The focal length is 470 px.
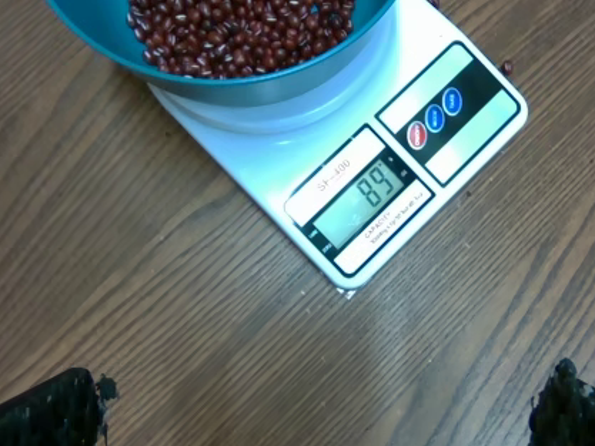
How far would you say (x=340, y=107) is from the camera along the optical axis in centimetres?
25.4

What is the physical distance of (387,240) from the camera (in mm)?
250

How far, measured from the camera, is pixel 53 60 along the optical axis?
0.979 feet

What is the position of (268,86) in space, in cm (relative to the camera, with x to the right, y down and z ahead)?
(-1.1, -5.5, 18.8)

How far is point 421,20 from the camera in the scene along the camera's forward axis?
0.263 m

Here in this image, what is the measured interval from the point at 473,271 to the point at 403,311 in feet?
0.153

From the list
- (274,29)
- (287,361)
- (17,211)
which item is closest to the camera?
(274,29)

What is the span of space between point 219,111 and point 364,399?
0.173 metres

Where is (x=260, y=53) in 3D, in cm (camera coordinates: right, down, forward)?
(-1.8, -8.4, 23.3)

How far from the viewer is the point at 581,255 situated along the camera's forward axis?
0.256 meters

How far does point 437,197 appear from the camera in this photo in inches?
9.95

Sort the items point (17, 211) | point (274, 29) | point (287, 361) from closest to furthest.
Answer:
point (274, 29), point (287, 361), point (17, 211)

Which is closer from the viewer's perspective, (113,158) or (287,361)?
(287,361)

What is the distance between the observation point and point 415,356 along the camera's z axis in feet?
0.830

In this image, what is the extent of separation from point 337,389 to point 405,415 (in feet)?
0.131

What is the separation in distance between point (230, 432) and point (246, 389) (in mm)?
24

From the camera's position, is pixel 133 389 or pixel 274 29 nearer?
pixel 274 29

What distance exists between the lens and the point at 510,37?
0.925 ft

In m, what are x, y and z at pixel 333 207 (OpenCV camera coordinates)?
(0.020, -0.008, 0.252)

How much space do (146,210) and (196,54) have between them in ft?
0.313

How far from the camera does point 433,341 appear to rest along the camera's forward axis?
254 millimetres

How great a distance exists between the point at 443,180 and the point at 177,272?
0.159 m
